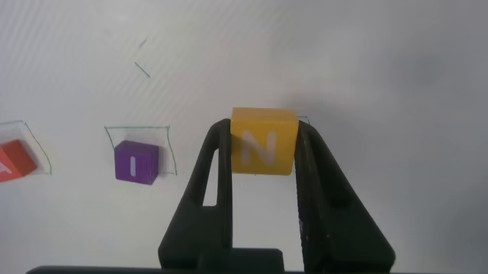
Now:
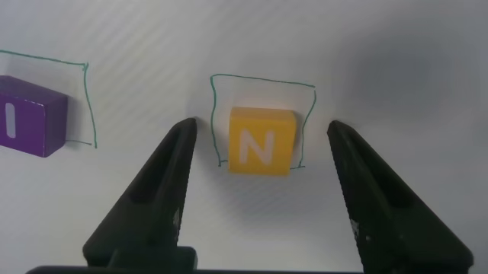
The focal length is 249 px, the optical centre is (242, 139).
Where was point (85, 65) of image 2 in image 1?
[168, 127]
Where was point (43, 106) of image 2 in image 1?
[149, 155]
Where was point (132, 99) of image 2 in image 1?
[196, 142]
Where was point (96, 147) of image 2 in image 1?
[176, 174]
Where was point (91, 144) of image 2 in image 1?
[173, 173]
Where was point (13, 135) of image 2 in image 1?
[134, 174]
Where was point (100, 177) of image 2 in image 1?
[180, 193]
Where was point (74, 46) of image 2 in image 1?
[161, 118]
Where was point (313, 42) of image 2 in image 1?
[302, 92]
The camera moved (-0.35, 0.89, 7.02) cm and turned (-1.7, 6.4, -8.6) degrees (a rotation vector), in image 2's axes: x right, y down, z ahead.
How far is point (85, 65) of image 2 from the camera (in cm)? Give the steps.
In image 1: (168, 127)
Lens distortion: small
Corrected for the turn = (168, 127) rotated by (1.7, -6.4, 8.6) degrees = (140, 105)
Shift in x = 140 - 85 = 55 px
Pixels from centre = 140 - 242 = -102 px
Depth = (focal length * move right - pixels from centre * move ahead) / shift = (249 * (-0.35) - (-102) * 7.02) / 55 = (-87.15 - (-716.04)) / 55 = 628.89 / 55 = 11.4 cm
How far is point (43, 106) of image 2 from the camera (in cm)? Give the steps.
In image 1: (149, 155)
Lens distortion: small
Corrected for the turn = (149, 155) rotated by (1.7, -6.4, 8.6) degrees = (115, 131)
Shift in x = 115 - 43 = 72 px
Pixels from centre = 115 - 242 = -127 px
Depth = (focal length * move right - pixels from centre * move ahead) / shift = (249 * (-0.35) - (-127) * 7.02) / 72 = (-87.15 - (-891.54)) / 72 = 804.39 / 72 = 11.2 cm
